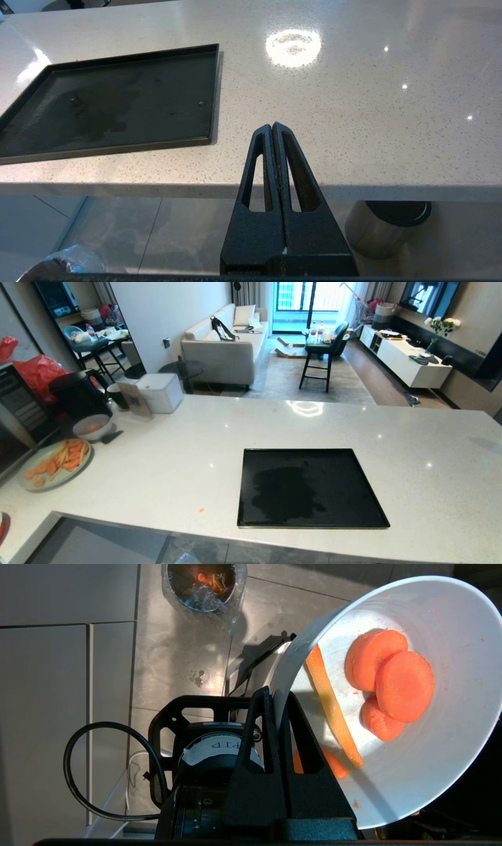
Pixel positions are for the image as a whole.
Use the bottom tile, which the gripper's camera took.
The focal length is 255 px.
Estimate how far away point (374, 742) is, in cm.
22.0
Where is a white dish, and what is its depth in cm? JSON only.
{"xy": [451, 728], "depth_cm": 18.9}
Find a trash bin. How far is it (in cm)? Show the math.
Pixel: (204, 587)
Edges: (167, 599), (243, 599)
Apparent span = 243 - 167 = 76 px
Real span ≈ 21.4 cm
Distance = focal length * real span / apparent span = 255 * 21.4 / 76 = 71.8 cm
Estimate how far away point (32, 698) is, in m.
0.418
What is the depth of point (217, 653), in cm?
100.9
